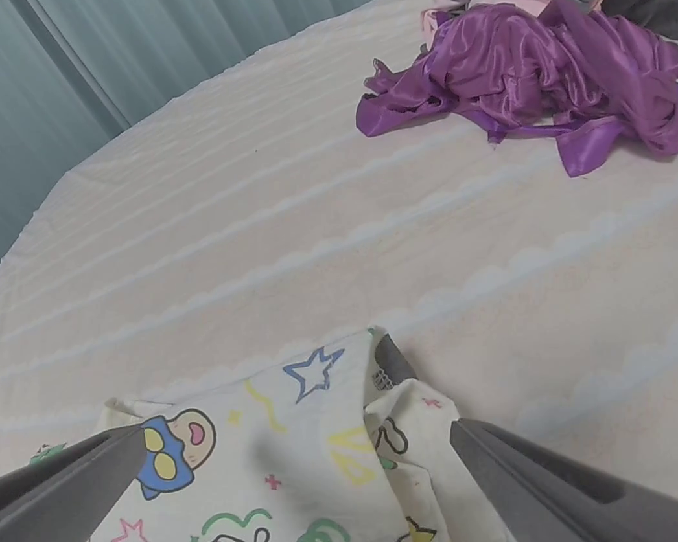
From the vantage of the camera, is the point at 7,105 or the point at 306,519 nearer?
the point at 306,519

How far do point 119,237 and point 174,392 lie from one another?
305 millimetres

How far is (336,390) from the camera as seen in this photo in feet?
0.42

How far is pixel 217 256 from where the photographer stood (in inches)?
11.25

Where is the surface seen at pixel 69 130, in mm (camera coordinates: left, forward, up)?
(1186, 1135, 637)

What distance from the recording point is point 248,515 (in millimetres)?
113

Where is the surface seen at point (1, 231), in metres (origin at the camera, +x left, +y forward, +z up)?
(1.905, 1.326, 0.221)

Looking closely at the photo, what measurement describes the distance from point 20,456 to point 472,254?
414 millimetres

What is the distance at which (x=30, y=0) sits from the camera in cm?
72.6

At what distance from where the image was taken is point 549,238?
7.26 inches

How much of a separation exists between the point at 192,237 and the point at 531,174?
0.31 m

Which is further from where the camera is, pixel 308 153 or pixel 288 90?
pixel 288 90

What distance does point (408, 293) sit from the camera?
19.6 cm

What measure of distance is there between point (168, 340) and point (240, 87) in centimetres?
66.3

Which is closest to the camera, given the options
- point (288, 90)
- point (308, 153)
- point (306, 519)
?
point (306, 519)

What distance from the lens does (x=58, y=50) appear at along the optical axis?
903 millimetres

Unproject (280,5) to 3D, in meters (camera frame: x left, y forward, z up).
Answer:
(0.194, 1.066, 1.023)

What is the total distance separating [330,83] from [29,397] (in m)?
0.57

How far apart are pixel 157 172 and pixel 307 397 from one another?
538mm

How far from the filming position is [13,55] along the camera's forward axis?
2.731 feet

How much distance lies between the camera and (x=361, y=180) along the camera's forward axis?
0.28 m

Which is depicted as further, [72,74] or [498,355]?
[72,74]

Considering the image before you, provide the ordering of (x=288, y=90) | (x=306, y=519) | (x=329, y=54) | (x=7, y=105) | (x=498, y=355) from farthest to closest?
(x=7, y=105) → (x=329, y=54) → (x=288, y=90) → (x=498, y=355) → (x=306, y=519)
